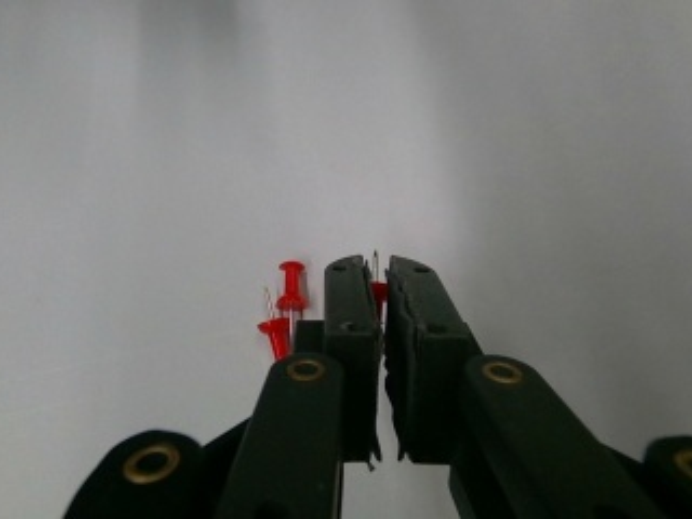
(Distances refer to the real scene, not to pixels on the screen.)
what is distance between pixel x=362, y=381 and pixel x=31, y=381
=> 0.114 meters.
If I'm looking through this camera, how far away is pixel x=191, y=107?
=> 0.162 meters.
Does pixel x=453, y=167 or pixel x=362, y=381 sit farther from the camera?
=> Pixel x=453, y=167.
distance pixel x=18, y=230 and pixel x=57, y=55
=> 0.074 meters.
Estimate the distance that separates pixel x=448, y=94 and pixel x=191, y=107.
=> 0.087 meters.
distance camera pixel x=448, y=94
=> 0.152 meters.
For this image, determine the depth of pixel x=31, y=381.
=> 0.134 meters.
Is it pixel x=18, y=230 or pixel x=57, y=55 that's farther from the camera?
=> Pixel x=57, y=55.
